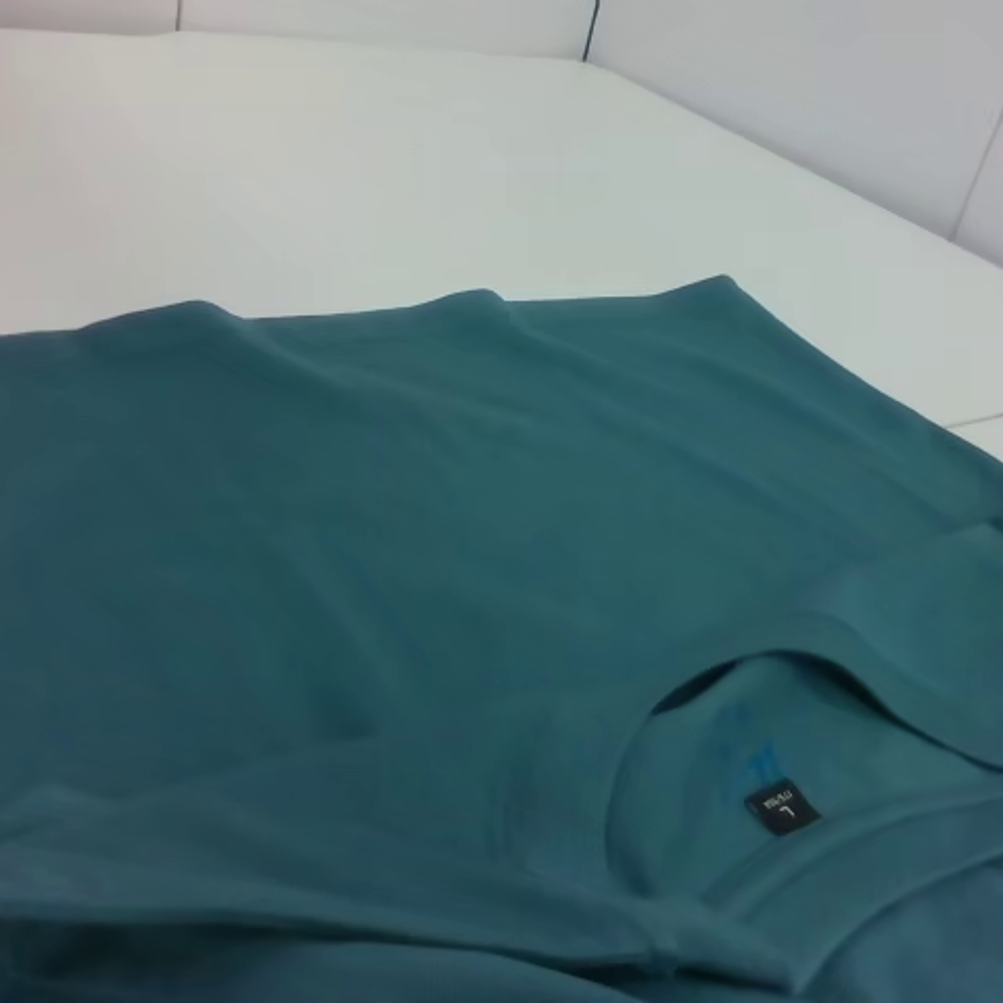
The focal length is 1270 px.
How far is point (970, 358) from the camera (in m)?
0.699
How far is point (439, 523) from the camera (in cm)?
43.4
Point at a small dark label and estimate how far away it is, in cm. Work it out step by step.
Pixel: (780, 805)
Opposite edges: (764, 787), (798, 828)
Apparent span = sqrt((798 - 764)**2 + (828 - 787)**2) = 53 px
Physical span ~ 1.4 cm
Depth = focal length * physical span / apparent span = 1270 * 1.4 / 53 = 33.5 cm
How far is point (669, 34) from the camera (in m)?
1.058
